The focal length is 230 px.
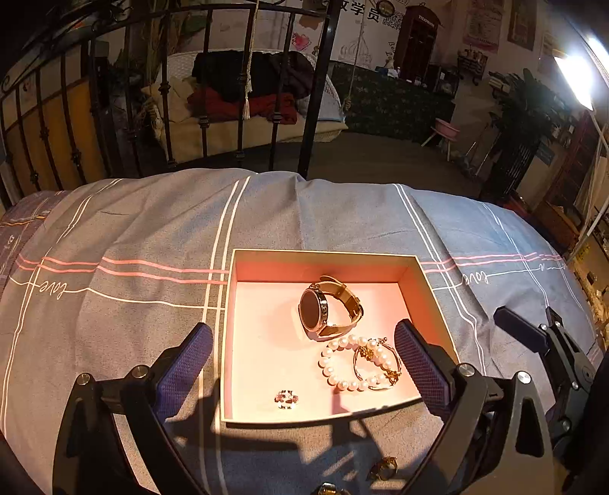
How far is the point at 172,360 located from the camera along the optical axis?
0.075 m

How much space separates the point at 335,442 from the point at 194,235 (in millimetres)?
264

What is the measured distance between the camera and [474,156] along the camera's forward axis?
6.739ft

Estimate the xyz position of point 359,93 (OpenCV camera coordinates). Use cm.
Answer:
(53.5, -157.3, 181.1)

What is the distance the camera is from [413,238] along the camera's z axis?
0.334 metres

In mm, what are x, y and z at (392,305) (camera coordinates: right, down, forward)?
(102, 56, 252)

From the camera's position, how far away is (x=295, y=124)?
1.101m

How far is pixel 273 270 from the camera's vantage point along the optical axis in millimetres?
233

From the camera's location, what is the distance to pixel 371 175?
1548 mm

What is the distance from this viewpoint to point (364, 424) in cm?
15.7

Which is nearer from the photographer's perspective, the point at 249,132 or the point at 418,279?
the point at 418,279

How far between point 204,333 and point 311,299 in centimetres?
11.9

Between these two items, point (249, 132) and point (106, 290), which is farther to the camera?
point (249, 132)

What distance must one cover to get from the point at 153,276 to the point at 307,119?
0.679 meters

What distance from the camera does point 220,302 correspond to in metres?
0.219

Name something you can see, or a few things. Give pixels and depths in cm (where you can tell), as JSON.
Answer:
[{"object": "black iron bed rail", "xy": [316, 95], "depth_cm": 60.5}, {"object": "gold ring", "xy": [383, 468]}, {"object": "small sparkly ring", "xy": [286, 399]}, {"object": "gold watch", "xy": [327, 308]}, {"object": "thin gold bangle", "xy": [377, 368]}, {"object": "pearl bracelet", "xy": [343, 366]}]

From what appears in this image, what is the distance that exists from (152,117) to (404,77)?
268.3 centimetres

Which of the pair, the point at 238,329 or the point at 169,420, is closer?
the point at 169,420
